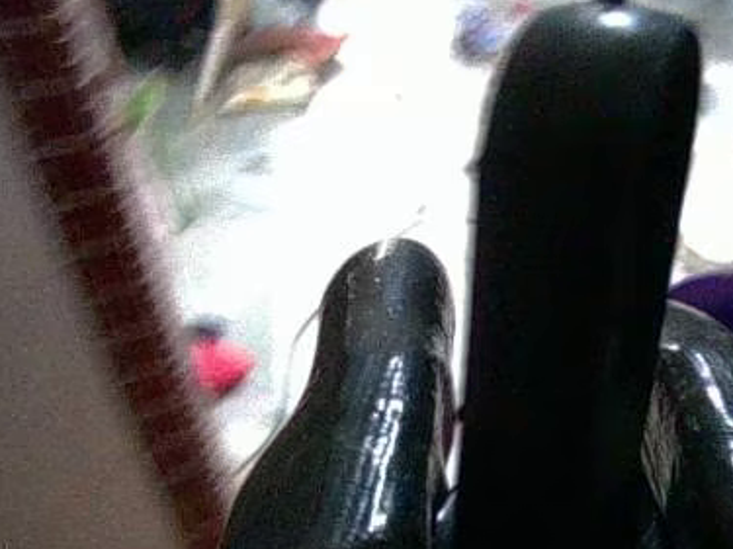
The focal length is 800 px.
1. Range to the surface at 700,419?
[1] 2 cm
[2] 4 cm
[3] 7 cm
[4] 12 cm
3
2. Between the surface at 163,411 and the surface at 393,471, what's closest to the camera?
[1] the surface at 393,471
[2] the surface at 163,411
1
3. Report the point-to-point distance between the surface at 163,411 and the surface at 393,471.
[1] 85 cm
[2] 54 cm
1
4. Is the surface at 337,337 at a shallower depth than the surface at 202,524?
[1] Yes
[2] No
1
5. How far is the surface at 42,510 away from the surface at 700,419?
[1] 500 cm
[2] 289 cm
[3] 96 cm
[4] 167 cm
3
